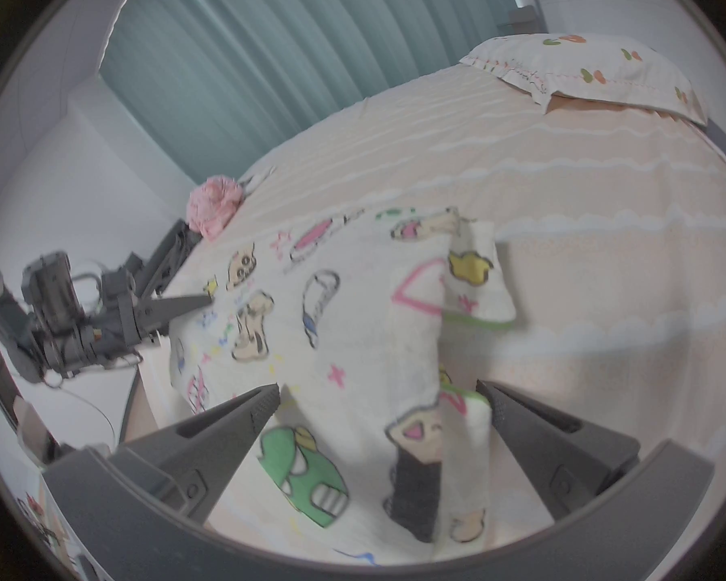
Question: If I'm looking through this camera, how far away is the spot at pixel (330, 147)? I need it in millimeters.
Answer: ~457 mm.

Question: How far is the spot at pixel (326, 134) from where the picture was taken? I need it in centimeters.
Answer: ~61.3 cm.

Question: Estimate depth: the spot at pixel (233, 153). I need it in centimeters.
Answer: ~157.0 cm.

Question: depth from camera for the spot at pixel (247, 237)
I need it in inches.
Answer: ~14.1 in.

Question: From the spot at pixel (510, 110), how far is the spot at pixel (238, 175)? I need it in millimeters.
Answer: ~2373 mm.

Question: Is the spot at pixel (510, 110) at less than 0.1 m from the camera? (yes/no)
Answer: No.

